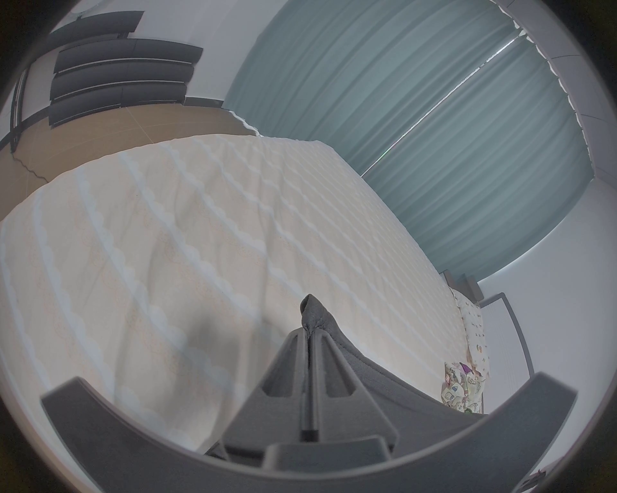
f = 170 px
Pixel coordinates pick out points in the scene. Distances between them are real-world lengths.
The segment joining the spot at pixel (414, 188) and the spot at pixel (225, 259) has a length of 1.490m.
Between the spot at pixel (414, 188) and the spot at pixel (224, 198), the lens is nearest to the spot at pixel (224, 198).
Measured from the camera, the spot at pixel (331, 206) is 0.471m away.
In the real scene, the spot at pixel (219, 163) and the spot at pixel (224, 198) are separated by 0.096m, point to point.
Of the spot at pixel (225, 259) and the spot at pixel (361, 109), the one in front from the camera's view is the spot at pixel (225, 259).
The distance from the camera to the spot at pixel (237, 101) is 1.312m.
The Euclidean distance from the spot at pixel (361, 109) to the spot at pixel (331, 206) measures 1.167m.
